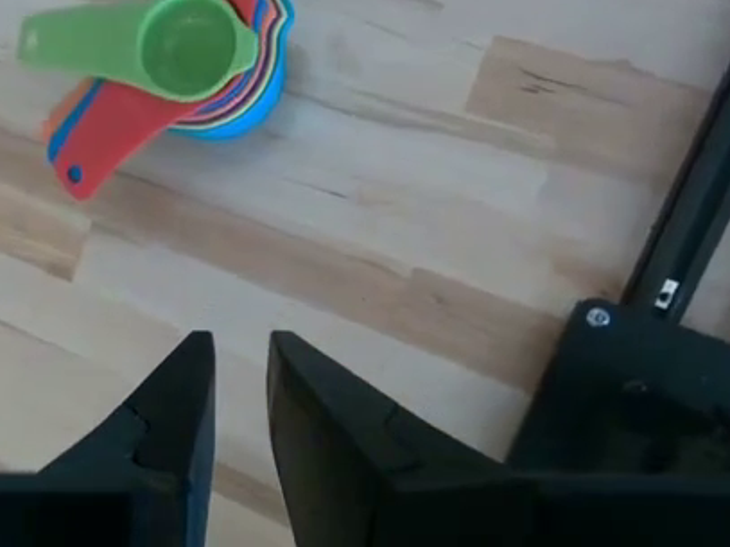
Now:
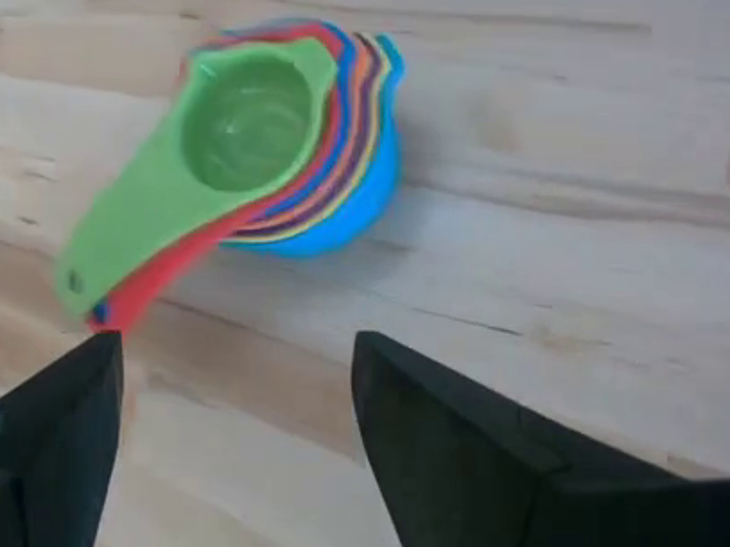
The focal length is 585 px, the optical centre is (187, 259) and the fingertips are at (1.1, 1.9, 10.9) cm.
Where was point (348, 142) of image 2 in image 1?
[257, 68]
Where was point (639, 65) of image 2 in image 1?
[433, 28]
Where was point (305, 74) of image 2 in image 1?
[232, 17]
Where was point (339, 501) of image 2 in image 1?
[239, 307]
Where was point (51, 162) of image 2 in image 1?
out of view
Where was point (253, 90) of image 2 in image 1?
[192, 20]
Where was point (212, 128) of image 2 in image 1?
[161, 43]
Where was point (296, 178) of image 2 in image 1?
[222, 89]
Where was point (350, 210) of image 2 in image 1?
[253, 112]
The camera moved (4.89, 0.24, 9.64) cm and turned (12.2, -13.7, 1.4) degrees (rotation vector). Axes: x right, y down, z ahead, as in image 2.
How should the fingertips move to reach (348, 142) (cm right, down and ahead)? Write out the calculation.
Match in image 1: (257, 68)
Lens distortion: small
Corrected for the turn = (257, 68) rotated by (-12.2, 13.7, -1.4) degrees = (396, 189)
Disparity in x = 396 − 348 = 48 px
Pixels from centre = 396 − 187 = 209 px
Depth = (focal length × move right − pixels from centre × move ahead) ÷ disparity = (585 × 4.89 − 209 × 9.64) ÷ 48 = (2860.65 − 2014.76) ÷ 48 = 845.89 ÷ 48 = 17.6 cm
Right of the camera = (x − centre x) × depth ÷ focal length = (348 − 187) × 17.6 ÷ 585 = 4.8 cm
Down from the camera = (y − centre y) × depth ÷ focal length = (142 − 259) × 17.6 ÷ 585 = -3.5 cm
From the fingertips = (right, down, depth) − fingertips = (4.8, -3.5, 17.6) − (1.1, 1.9, 10.9) = (3.7, -5.4, 6.7) cm
Between the fingers? no
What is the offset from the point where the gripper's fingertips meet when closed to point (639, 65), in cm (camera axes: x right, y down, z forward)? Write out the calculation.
Match in image 1: (433, 28)
Lens distortion: small
Corrected for the turn = (433, 28) rotated by (-12.2, 13.7, -1.4) degrees = (591, 134)
Disparity in y = 134 − 65 = 69 px
Pixels from centre = 134 − 259 = -125 px
Depth = (focal length × move down − pixels from centre × move ahead) ÷ disparity = (585 × 0.24 − (-125) × 9.64) ÷ 69 = (140.4 − (-1205)) ÷ 69 = 1345.4 ÷ 69 = 19.5 cm
Right of the camera ≈ 15.3 cm
Down from the camera ≈ -6.5 cm
From the fingertips = (right, down, depth) − fingertips = (15.3, -6.5, 19.5) − (1.1, 1.9, 10.9) = (14.2, -8.4, 8.6) cm
Between the fingers? no
